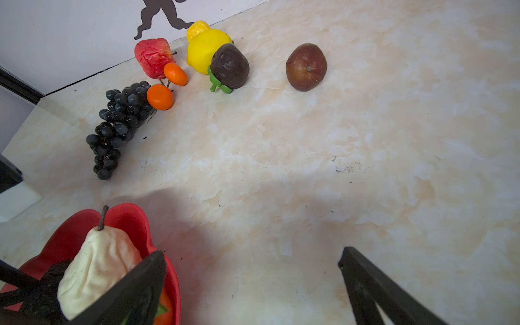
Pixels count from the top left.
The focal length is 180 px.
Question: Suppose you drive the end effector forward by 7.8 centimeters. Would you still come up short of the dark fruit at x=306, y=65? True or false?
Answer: true

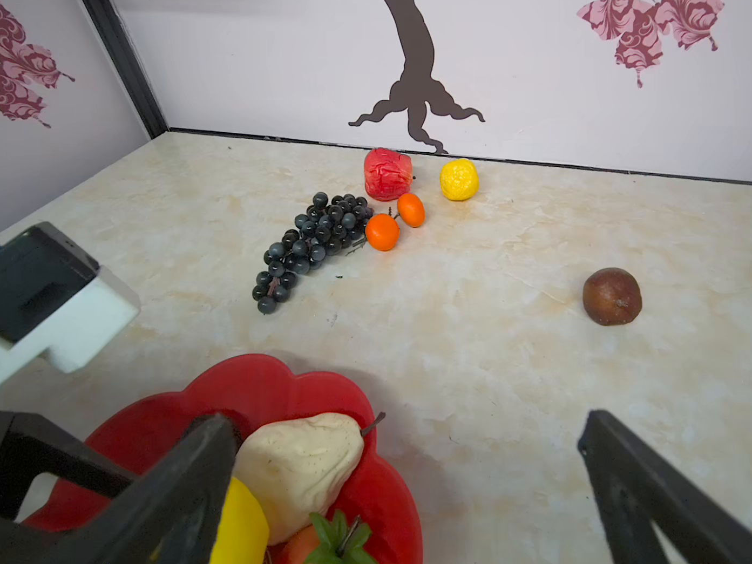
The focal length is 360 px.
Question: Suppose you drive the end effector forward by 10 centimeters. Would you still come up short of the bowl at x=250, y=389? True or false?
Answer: true

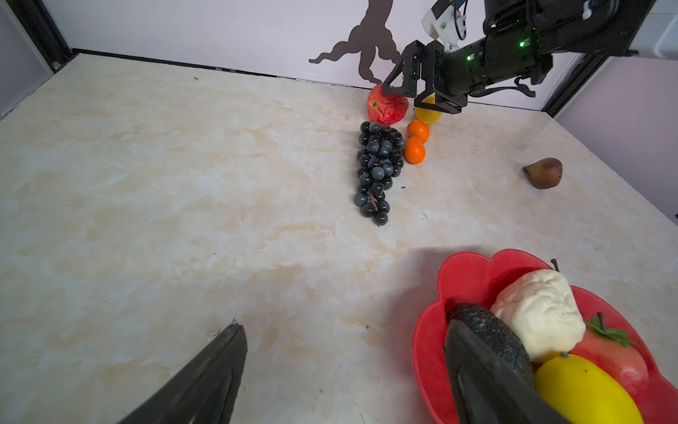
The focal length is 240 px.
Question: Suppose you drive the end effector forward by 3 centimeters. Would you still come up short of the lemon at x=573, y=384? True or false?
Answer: true

